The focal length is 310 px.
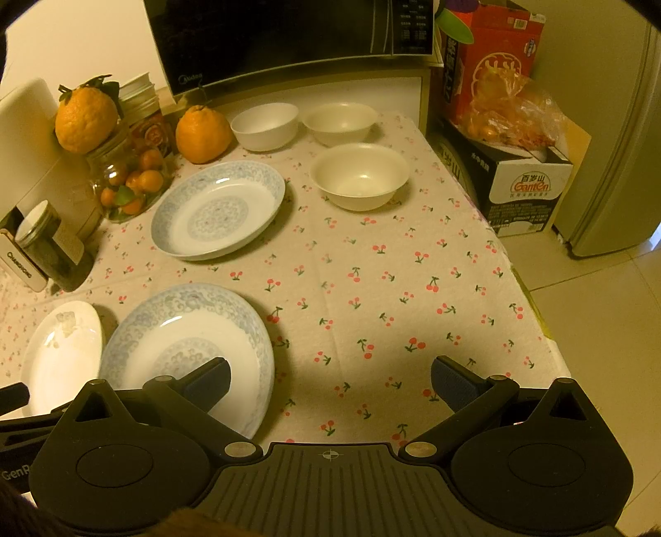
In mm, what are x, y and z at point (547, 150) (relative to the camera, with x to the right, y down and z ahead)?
(498, -309, 533)

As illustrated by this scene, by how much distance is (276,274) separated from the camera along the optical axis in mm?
298

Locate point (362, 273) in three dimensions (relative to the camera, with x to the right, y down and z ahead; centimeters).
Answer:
(3.0, -1.1, 29.0)

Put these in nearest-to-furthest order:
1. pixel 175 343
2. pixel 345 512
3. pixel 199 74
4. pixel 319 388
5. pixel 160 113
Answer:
pixel 345 512 < pixel 319 388 < pixel 175 343 < pixel 199 74 < pixel 160 113

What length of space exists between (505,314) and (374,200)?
6.75 inches

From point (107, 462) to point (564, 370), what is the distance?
0.997 feet

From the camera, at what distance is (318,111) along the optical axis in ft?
1.421

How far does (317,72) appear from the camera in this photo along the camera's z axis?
0.441 meters

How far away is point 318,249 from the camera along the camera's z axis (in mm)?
311

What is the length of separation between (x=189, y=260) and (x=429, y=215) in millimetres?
263

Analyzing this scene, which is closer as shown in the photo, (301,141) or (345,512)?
(345,512)

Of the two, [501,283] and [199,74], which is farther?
[199,74]

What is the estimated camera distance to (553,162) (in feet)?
1.674

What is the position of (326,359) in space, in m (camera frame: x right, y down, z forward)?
(-0.004, 0.060, 0.243)

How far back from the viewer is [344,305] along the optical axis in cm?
27.1

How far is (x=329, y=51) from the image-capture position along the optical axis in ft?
1.212

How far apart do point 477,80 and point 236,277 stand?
65.4 cm

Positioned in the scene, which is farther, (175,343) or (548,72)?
(548,72)

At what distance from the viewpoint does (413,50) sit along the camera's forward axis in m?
0.379

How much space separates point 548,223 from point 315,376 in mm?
769

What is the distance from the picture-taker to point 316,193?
36.4 cm

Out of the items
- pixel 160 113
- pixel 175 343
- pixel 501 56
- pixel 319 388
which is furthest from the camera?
pixel 501 56

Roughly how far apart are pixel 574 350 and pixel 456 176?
0.500m
